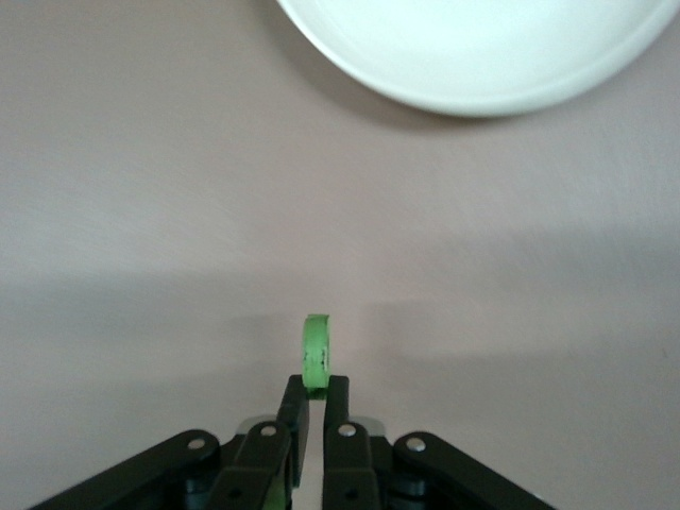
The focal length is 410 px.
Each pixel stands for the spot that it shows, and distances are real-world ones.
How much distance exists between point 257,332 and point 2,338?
13.2 cm

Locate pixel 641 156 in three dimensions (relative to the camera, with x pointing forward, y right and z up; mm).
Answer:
(198, 145, 50)

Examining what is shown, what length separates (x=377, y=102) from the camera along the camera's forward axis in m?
0.201

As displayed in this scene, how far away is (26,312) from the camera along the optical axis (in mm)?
208

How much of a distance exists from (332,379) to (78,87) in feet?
0.622

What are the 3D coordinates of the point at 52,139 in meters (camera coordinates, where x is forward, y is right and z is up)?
(0.205, -0.146, 0.060)

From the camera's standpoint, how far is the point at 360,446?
0.110 meters

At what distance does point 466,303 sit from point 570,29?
134 millimetres

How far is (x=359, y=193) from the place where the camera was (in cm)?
20.2

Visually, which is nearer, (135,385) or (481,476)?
(481,476)

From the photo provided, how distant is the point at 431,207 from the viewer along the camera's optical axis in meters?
0.202

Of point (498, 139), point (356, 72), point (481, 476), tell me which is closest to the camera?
point (481, 476)

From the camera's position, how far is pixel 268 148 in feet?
0.665

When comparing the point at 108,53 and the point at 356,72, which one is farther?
the point at 108,53

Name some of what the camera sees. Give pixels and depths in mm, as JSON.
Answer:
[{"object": "green letter", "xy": [317, 356], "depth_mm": 146}]

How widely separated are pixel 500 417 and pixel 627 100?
167 millimetres

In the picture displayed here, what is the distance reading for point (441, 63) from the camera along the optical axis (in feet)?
0.618

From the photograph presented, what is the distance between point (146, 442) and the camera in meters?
0.210
